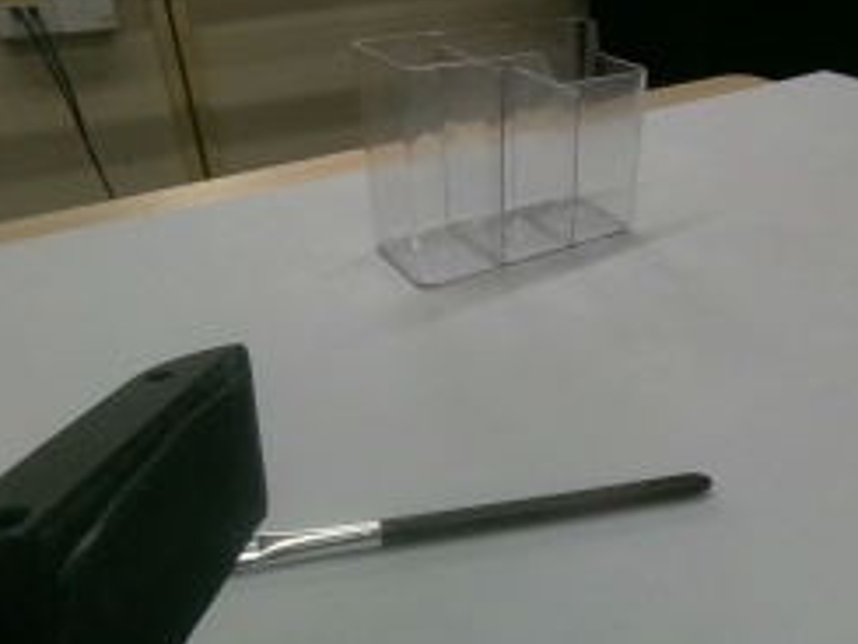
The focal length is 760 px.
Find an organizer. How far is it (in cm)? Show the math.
Location: (502, 166)
Edges: (365, 165), (637, 140)
Size in pixels = √((637 - 365)² + (165 - 140)²) = 273 px
Actual size ≈ 13.2 cm
Distance = focal length × actual size / size in pixels = 760 × 13.2 / 273 = 36.7 cm
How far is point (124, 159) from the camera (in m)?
1.34
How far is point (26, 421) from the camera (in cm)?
26.4
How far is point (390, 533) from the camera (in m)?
0.22
